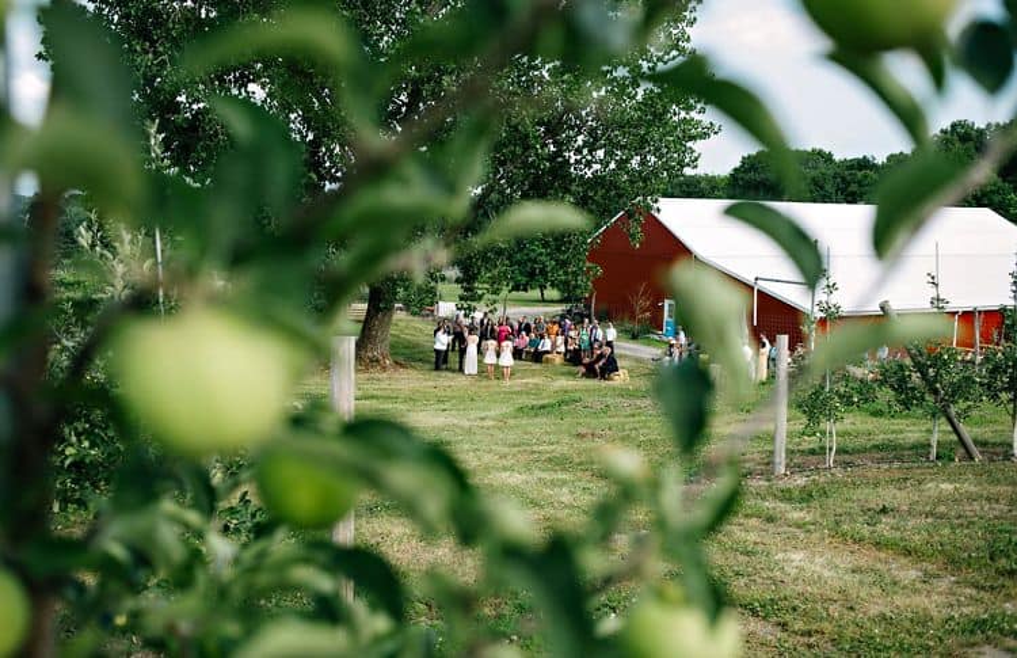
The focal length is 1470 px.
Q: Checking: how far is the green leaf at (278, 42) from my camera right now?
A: 0.59 meters
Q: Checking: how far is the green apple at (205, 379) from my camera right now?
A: 0.57 meters
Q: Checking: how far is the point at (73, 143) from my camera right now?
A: 0.57 meters
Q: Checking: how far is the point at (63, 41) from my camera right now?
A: 0.58 meters
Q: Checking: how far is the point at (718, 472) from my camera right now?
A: 0.60 meters
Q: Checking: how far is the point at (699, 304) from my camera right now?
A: 0.60 meters
